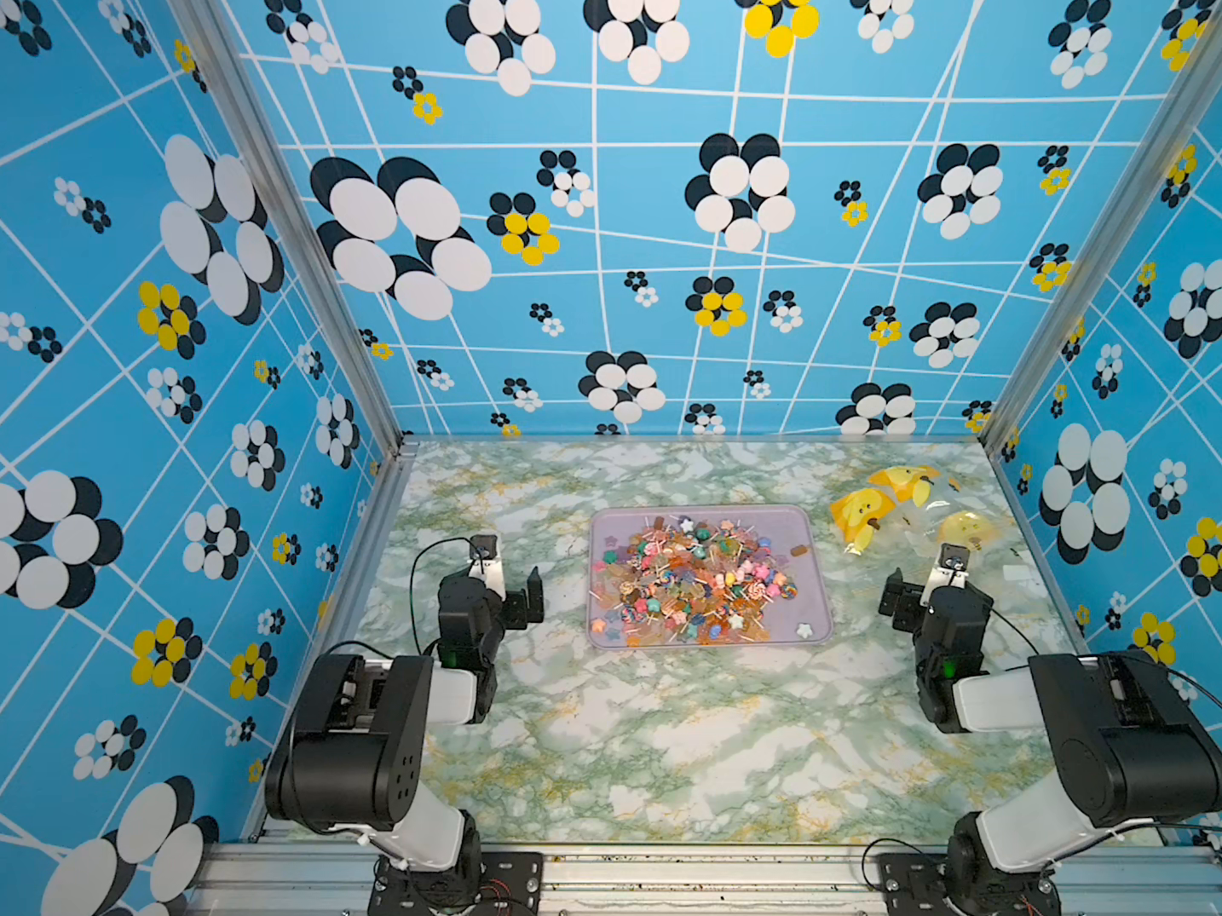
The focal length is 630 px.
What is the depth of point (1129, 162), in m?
0.861
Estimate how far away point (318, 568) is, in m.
1.032
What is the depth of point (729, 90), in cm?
81.5
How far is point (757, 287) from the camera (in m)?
1.027
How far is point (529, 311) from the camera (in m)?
1.057
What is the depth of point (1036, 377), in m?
1.109
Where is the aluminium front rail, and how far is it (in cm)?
(602, 914), 74.1 cm
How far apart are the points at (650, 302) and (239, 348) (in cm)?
60.1
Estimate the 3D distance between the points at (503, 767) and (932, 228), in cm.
99.2
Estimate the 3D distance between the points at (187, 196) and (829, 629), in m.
1.009
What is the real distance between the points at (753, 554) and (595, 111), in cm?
68.3
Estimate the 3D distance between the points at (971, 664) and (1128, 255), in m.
0.661
